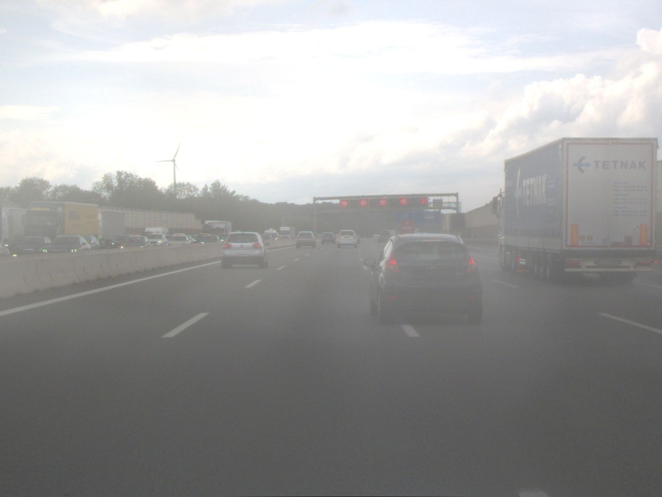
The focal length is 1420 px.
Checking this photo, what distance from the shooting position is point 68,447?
9936 mm

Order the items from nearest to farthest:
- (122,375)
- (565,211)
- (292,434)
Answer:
(292,434) < (122,375) < (565,211)

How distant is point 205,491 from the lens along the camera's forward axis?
27.0 feet

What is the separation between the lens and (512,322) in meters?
23.6

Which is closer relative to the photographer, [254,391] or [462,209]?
[254,391]

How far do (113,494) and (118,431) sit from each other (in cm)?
262

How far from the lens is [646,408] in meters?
12.1

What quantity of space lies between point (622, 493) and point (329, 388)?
571cm

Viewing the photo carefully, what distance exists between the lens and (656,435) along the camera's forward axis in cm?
1051

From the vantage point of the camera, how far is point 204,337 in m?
19.9

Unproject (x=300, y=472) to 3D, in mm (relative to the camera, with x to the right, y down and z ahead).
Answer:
(-196, 1410, 9010)

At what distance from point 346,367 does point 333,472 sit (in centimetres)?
684

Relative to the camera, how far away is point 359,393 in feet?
43.3

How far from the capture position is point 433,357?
1696 centimetres

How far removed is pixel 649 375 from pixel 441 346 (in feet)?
12.9

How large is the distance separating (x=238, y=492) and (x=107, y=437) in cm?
241

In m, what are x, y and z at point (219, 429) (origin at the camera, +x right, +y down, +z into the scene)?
(-0.87, 1.39, 10.97)

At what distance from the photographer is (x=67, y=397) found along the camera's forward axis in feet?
42.3

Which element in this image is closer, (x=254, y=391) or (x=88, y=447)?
(x=88, y=447)

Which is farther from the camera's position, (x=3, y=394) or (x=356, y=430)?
(x=3, y=394)

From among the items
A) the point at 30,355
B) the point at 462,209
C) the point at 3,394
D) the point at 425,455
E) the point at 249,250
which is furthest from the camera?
the point at 249,250

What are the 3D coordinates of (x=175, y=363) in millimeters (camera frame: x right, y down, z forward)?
(-1770, 1293, 16111)

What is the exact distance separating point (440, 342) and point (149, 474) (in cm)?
1093
